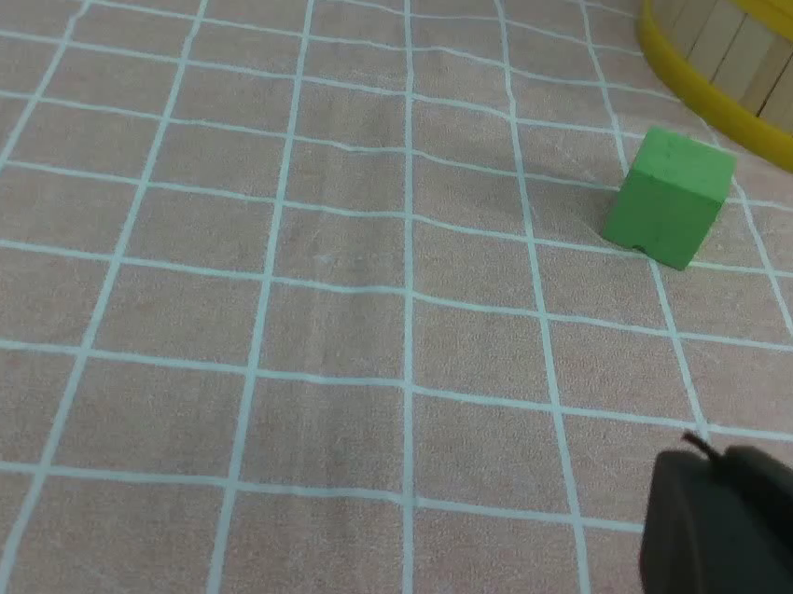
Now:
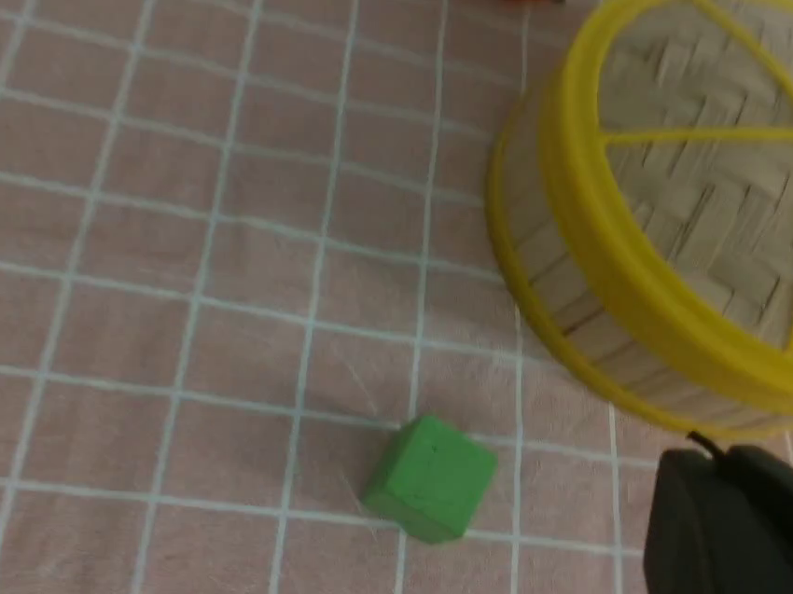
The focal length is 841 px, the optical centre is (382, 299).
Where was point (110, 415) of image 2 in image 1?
[354, 164]
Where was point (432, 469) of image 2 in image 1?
[676, 157]
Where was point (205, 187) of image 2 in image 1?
[398, 35]
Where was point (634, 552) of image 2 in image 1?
out of view
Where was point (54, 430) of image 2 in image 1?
[307, 170]
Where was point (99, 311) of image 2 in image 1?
[328, 101]
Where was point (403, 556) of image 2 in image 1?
[659, 277]
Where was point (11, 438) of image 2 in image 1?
[271, 174]
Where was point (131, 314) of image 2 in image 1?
[355, 104]
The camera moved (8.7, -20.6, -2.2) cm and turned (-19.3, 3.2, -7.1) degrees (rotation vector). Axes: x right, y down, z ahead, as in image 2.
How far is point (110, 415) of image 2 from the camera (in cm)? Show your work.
In image 1: (354, 164)
Lens distortion: small
Corrected for the turn = (354, 164) rotated by (19.3, -3.2, 7.1) degrees = (338, -162)
Parallax in y = -162 - 415 = -577 px
Pixels from centre = -162 - 299 = -461 px
Depth = (focal length * move down - pixels from centre * move ahead) / parallax = (841 * (-20.6) - (-461) * (-2.2)) / (-577) = (-17324.6 - 1014.2) / (-577) = -18338.8 / (-577) = 31.8 cm
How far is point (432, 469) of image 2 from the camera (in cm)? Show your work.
In image 1: (676, 157)
Lens distortion: small
Corrected for the turn = (676, 157) rotated by (19.3, -3.2, 7.1) degrees = (690, -117)
Parallax in y = -117 - 469 = -586 px
Pixels from centre = -117 - 299 = -416 px
Depth = (focal length * move down - pixels from centre * move ahead) / parallax = (841 * (-20.6) - (-416) * (-2.2)) / (-586) = (-17324.6 - 915.2) / (-586) = -18239.8 / (-586) = 31.1 cm
